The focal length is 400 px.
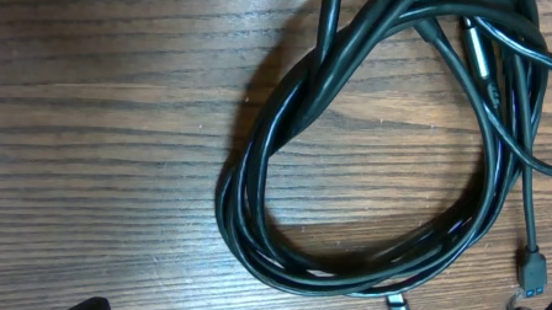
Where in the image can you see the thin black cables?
[364, 144]

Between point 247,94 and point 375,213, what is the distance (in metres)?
0.082

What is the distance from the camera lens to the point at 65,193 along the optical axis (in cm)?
15.4

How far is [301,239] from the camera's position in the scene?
7.15 inches

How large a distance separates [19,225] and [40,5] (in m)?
0.081

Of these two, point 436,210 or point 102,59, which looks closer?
point 102,59

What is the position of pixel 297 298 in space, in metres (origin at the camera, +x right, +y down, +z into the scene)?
(0.011, 0.072, 0.197)

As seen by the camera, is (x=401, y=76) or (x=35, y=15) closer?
(x=35, y=15)

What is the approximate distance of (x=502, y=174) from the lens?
0.171m

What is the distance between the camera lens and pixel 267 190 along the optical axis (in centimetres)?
16.7

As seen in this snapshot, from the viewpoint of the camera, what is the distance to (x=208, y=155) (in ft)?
0.515

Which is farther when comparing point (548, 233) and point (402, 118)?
point (548, 233)

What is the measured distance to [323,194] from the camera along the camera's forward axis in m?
0.173

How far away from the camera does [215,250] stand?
0.579ft

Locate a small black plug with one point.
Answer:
(531, 271)

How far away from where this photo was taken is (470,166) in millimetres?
180

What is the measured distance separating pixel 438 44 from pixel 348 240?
0.096m

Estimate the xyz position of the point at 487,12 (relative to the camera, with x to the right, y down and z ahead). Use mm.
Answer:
(63, -43, 117)

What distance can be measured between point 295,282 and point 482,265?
0.116 meters
